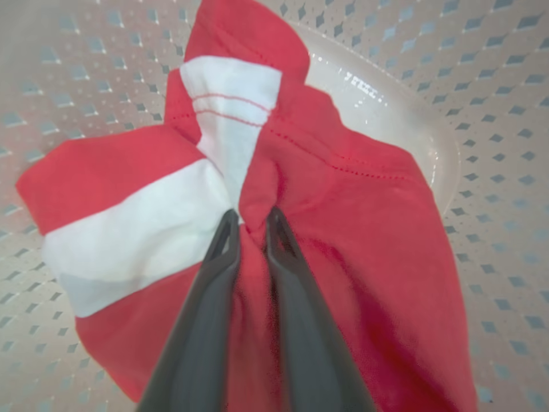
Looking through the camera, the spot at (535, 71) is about 11.3 cm away.
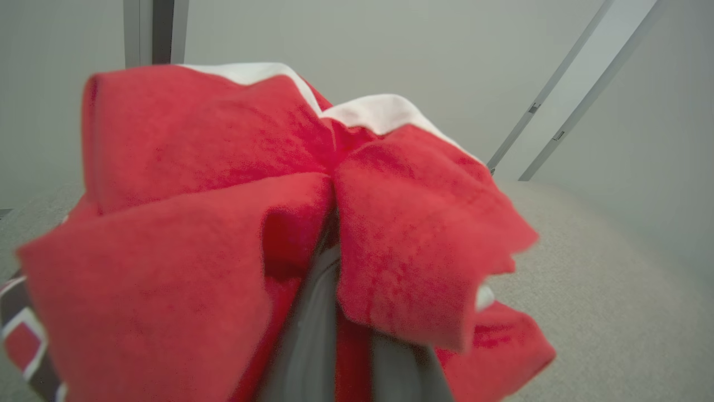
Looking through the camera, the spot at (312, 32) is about 46.8 cm away.
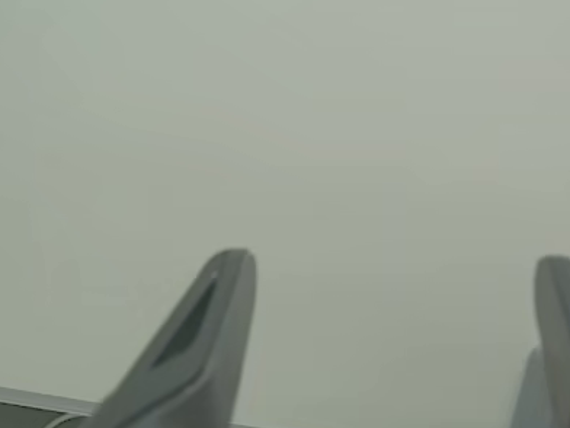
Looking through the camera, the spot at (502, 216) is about 63.4 cm away.
